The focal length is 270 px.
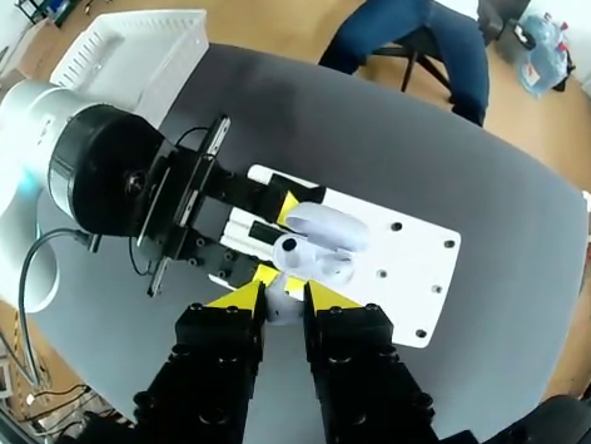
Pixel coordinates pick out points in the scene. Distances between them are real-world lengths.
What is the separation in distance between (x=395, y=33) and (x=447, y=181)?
0.75 m

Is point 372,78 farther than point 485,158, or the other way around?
point 372,78

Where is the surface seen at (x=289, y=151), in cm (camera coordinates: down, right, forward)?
(-9.4, -0.8, 34.5)

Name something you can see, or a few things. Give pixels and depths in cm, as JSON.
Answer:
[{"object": "open case", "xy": [327, 232], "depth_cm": 13.6}]

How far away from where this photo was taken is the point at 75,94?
1.262ft

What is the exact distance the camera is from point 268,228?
29.9cm

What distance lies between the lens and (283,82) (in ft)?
1.19

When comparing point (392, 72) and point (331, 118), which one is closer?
point (331, 118)

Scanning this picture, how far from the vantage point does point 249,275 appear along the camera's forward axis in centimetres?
15.5

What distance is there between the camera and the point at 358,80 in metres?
0.36

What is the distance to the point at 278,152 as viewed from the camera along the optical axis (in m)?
0.34

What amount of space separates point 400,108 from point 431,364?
37.2 cm

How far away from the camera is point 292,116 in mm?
353

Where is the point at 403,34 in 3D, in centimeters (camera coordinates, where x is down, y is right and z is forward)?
(-68.2, 41.2, 74.4)

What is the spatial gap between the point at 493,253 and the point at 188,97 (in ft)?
1.74

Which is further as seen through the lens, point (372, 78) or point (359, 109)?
point (372, 78)

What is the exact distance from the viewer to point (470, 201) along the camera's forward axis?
0.32 m
